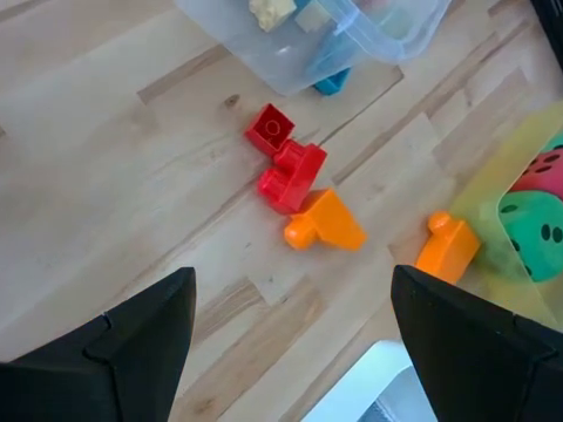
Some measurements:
For pixel <524, 314> versus pixel <208, 273>, the deeper object is pixel <524, 314>.
Weighing pixel <178, 126> against pixel <438, 45> for camera distance, the nearer is pixel <178, 126>.
From the camera's viewpoint, the closer of pixel <397, 203> and pixel <174, 304> is pixel <174, 304>.
